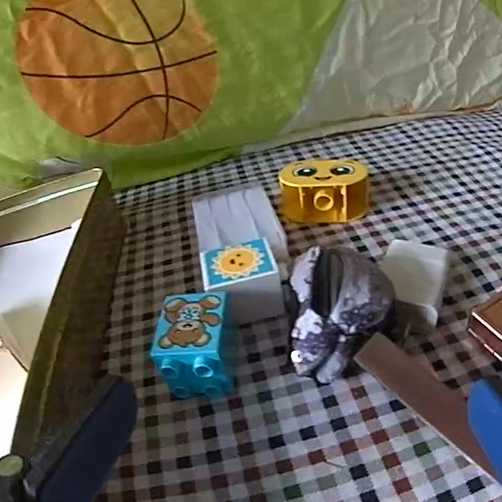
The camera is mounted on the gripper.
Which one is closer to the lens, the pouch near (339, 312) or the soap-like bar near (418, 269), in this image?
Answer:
pouch
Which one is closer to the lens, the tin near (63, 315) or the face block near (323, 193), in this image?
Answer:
tin
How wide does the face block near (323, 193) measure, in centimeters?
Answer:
6
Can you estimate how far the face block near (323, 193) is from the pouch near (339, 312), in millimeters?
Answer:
126
